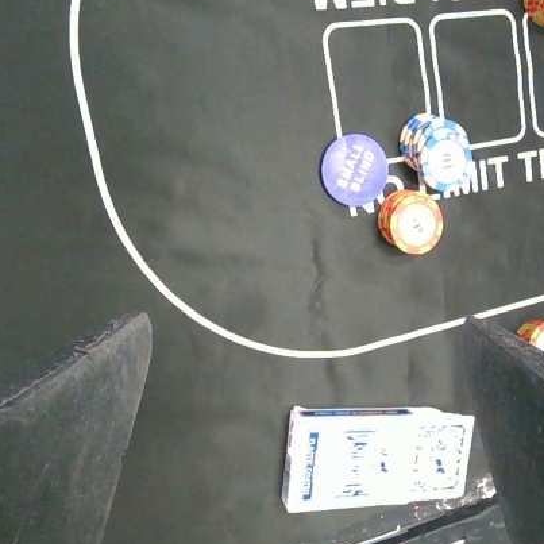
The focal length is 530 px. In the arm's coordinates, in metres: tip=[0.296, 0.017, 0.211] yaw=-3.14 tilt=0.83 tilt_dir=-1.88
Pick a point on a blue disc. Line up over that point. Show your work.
Blue disc: at (355, 161)
Where the gripper would land: (209, 265)
Gap right in the picture ≈ 0.096 m
Gap up in the picture ≈ 0.067 m
Picture right, in the arm's axes = (cos(yaw), sin(yaw)) = (cos(-3.14), sin(-3.14)) = (-1.000, -0.002)
Picture up, in the arm's axes = (-sin(yaw), cos(yaw)) = (0.002, -1.000)
Move = gap right × picture right + gap up × picture up = 0.096 × (-1.000, -0.002) + 0.067 × (0.002, -1.000) = (-0.096, -0.067) m
Goal = tip + move = (0.296, 0.017) + (-0.096, -0.067) = (0.200, -0.050) m
Distance to move = √((-0.096)² + (-0.067)²) = 0.117 m
Already lined up (within 0.02 m)? 0.117 ≥ 0.02, so no
